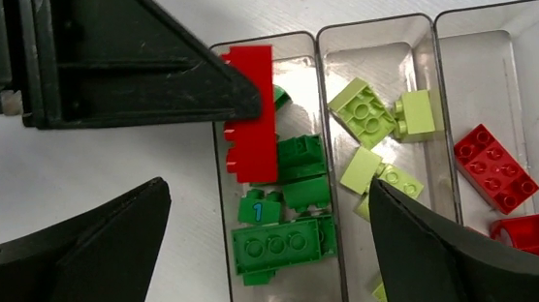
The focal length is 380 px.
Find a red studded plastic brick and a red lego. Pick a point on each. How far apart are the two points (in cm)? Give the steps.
Red studded plastic brick: at (491, 170), depth ≈ 28.1 cm
Red lego: at (530, 233), depth ≈ 26.1 cm
Offset in the image plane ≈ 4.6 cm
Depth offset = 28.1 - 26.1 = 2.0 cm
Straight-line distance = √(offset in the image plane² + depth offset²) = √(4.6² + 2.0²) = 5.0 cm
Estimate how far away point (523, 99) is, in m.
0.296
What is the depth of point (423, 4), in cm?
31.0
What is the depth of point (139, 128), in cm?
33.7
